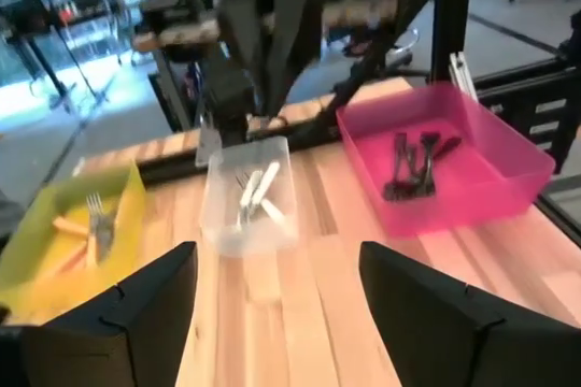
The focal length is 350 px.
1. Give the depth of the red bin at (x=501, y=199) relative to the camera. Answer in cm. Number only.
38.8
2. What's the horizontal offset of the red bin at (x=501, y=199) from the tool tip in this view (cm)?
right by 27.6
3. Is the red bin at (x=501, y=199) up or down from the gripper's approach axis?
down
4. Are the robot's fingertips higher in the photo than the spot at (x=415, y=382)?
yes
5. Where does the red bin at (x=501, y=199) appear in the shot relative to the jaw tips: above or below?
above
